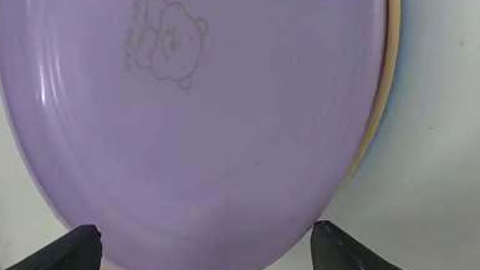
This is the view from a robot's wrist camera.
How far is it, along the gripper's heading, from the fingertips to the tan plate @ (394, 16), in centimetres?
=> Looks like 6.1 cm.
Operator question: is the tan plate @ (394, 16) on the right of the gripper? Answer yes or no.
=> Yes
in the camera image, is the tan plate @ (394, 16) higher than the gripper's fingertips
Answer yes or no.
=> Yes.
